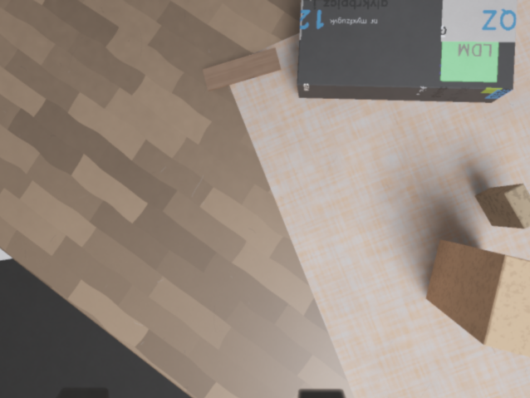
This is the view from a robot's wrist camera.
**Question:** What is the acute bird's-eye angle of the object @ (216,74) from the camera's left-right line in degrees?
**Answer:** 15

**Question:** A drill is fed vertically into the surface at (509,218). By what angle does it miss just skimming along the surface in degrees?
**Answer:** 0

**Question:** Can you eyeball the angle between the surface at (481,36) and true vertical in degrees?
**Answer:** 90

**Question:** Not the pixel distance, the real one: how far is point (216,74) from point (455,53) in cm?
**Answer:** 19.9

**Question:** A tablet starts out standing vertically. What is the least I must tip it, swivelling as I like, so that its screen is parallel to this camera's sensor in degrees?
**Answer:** 83

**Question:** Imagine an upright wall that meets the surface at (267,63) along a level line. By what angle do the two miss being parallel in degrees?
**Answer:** 90

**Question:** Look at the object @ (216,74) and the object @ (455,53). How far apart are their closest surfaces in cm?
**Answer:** 1.7

